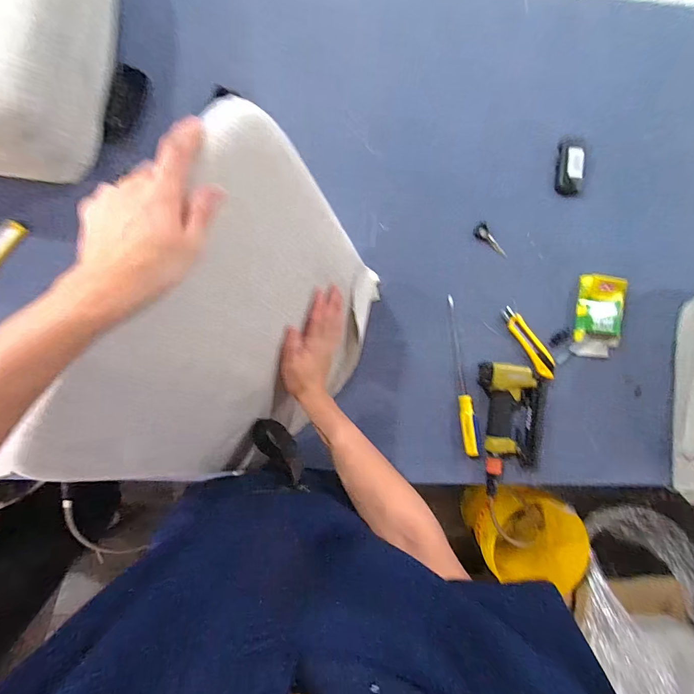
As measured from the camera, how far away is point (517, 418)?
72.0 centimetres

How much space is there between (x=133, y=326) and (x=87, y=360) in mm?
50

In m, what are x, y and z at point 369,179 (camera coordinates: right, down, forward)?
(0.046, -0.315, 0.721)

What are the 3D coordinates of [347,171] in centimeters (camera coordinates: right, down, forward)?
(0.4, -32.7, 72.1)

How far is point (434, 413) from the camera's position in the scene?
0.73 metres

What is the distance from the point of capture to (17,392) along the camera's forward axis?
0.28 m

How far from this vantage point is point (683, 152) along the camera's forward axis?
730 mm

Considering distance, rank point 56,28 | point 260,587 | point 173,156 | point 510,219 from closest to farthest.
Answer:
point 260,587 < point 173,156 < point 56,28 < point 510,219

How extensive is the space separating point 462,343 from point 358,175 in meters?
0.38

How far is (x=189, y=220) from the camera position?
13.49 inches

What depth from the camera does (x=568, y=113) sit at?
0.78m

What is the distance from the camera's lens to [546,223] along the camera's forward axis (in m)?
0.73

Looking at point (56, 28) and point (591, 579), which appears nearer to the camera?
point (56, 28)

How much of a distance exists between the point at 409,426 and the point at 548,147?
630 mm

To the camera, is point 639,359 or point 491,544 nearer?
point 639,359

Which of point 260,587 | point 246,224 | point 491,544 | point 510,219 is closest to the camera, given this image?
point 260,587

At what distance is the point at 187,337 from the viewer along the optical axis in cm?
44.1

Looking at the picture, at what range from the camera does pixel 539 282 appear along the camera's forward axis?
2.397 feet

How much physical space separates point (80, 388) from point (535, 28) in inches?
40.09

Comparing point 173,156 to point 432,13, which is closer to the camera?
point 173,156

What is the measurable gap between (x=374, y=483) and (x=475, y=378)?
1.126 feet

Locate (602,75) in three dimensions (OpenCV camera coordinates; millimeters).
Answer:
(528, -555, 767)

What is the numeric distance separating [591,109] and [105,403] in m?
1.02
